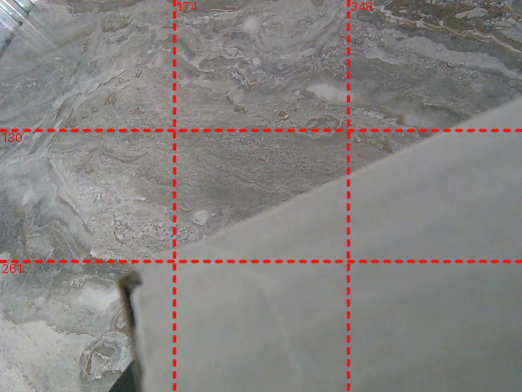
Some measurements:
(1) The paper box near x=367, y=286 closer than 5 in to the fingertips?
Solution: Yes.
